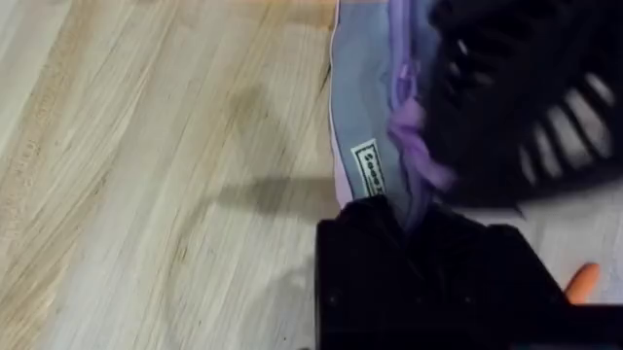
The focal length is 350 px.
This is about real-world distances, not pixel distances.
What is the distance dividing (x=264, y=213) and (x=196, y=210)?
0.052 metres

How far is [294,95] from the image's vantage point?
0.274 metres

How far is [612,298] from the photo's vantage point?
9.34 inches

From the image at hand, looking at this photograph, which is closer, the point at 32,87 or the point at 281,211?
the point at 281,211

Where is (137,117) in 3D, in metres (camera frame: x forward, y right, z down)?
(0.282, -0.136, -0.049)

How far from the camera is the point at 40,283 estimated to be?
26.8cm

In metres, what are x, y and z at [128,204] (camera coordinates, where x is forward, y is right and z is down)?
(0.272, -0.138, 0.020)

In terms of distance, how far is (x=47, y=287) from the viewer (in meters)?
0.267

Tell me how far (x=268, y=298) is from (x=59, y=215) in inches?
6.89

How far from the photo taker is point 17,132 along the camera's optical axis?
0.944 feet

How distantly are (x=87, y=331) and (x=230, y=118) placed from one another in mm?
189

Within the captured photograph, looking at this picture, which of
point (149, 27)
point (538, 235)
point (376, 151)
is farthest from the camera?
point (149, 27)

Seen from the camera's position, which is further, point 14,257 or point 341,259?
point 14,257

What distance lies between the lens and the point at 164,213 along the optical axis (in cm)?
26.9

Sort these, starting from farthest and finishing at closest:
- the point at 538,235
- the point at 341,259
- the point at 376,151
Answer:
1. the point at 538,235
2. the point at 376,151
3. the point at 341,259

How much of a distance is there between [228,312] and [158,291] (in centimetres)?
5.5

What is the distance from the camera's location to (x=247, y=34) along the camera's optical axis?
285mm

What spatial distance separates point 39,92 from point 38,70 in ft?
0.065

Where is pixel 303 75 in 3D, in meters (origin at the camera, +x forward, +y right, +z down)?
(0.276, -0.004, -0.081)

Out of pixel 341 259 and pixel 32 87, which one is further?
pixel 32 87

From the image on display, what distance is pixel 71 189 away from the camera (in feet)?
0.909

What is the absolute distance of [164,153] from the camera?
10.85 inches

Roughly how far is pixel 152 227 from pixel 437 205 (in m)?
0.206
